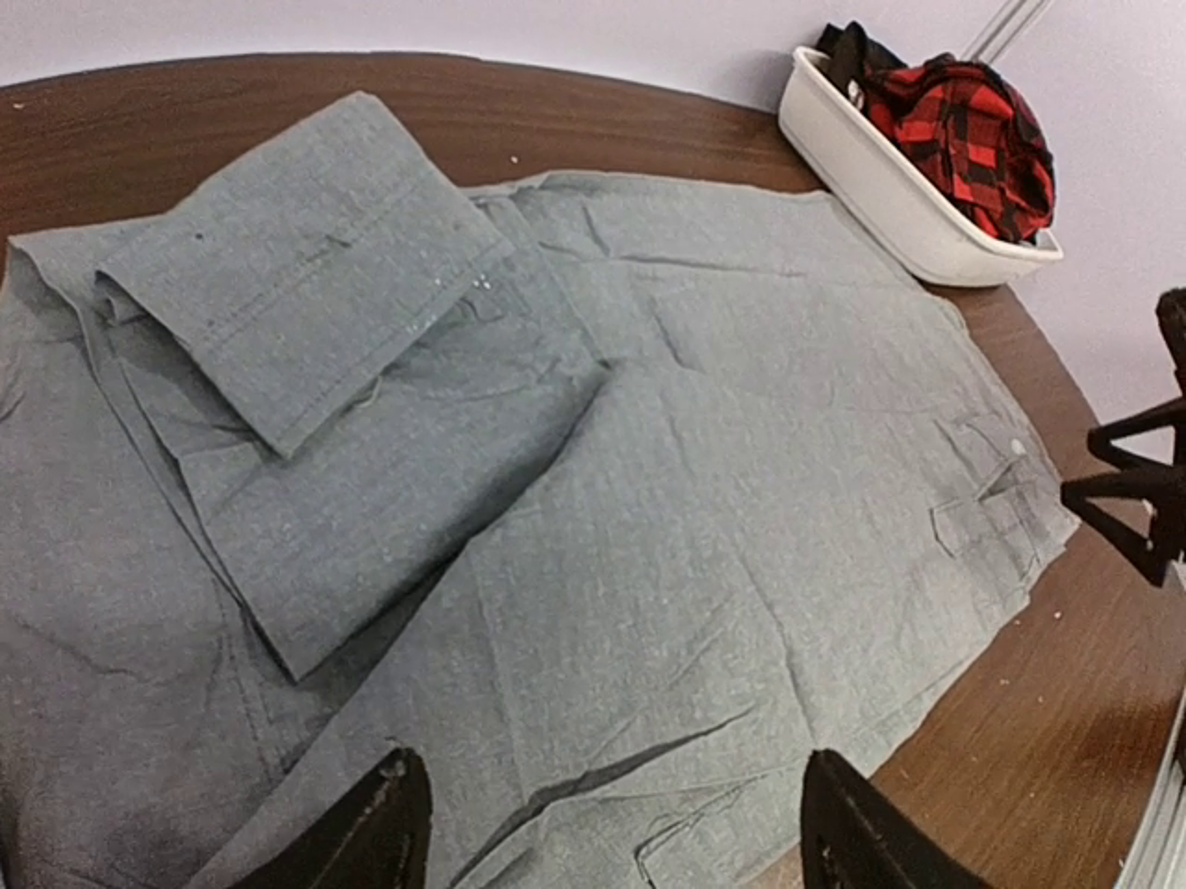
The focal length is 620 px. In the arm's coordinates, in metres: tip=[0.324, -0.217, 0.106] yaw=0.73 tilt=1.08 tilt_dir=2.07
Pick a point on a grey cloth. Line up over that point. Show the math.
Grey cloth: pixel (788, 510)
Spot straight below the gripper: (499, 804)
Error right in the image ≈ 0.118 m
Error up in the image ≈ 0.126 m
Image right, in the arm's axes = (cos(yaw), sin(yaw)) = (cos(0.73), sin(0.73)) = (0.745, 0.667)
Image up, in the arm's axes = (-sin(yaw), cos(yaw)) = (-0.667, 0.745)
Move = error right × image right + error up × image up = 0.118 × (0.745, 0.667) + 0.126 × (-0.667, 0.745) = (0.004, 0.173) m
Target = tip + move = (0.324, -0.217) + (0.004, 0.173) = (0.328, -0.044) m
Distance to move = √(0.004² + 0.173²) = 0.173 m
Lined up to begin with (within 0.02 m)? 0.173 ≥ 0.02, so no
